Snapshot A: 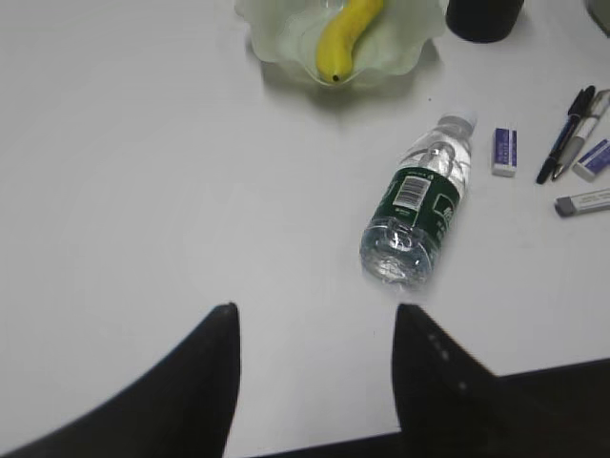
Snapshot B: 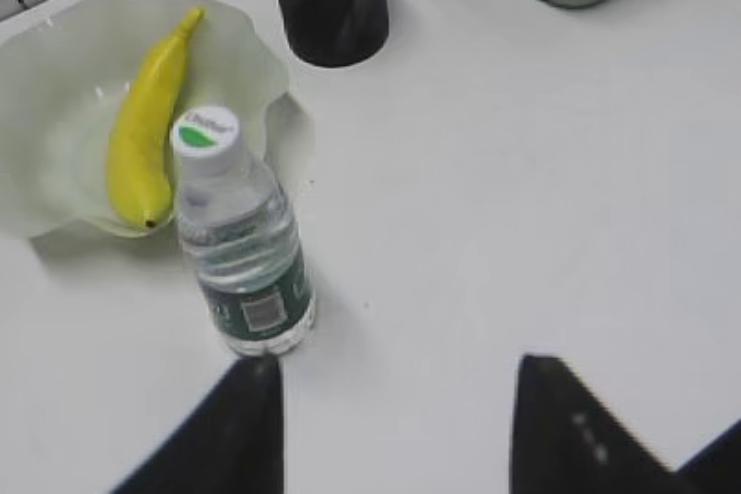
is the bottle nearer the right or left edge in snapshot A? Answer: right
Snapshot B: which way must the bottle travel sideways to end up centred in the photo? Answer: right
